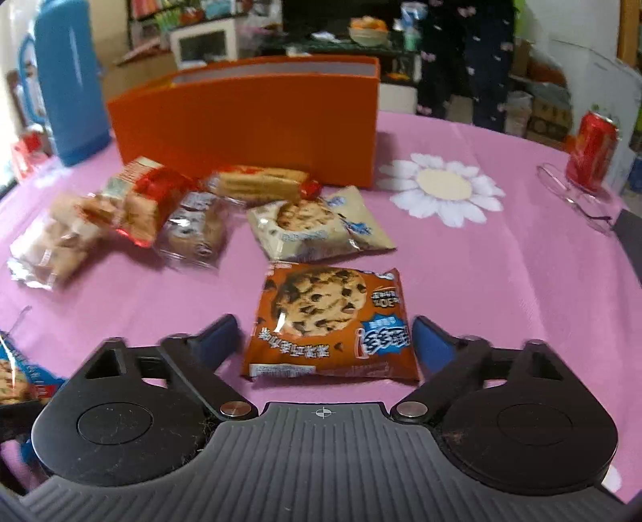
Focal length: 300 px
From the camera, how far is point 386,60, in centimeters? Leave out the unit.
133.4
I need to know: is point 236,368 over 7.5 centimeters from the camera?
yep
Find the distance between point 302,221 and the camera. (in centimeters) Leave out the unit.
19.5
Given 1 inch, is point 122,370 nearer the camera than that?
nope
